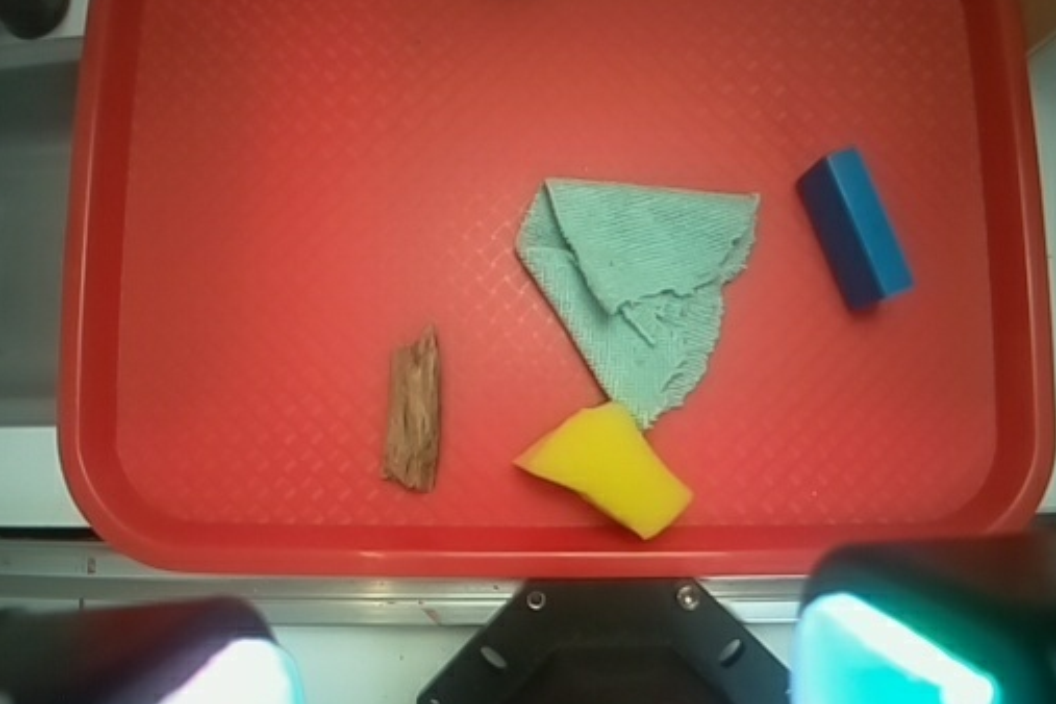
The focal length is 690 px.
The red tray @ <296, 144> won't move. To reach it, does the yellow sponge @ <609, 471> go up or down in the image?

up

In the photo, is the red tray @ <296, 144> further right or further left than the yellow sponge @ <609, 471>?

left

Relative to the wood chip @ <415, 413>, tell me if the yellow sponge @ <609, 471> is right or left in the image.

right

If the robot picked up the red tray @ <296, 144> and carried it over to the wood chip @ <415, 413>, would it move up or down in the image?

down

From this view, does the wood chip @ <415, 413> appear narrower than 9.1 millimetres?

no

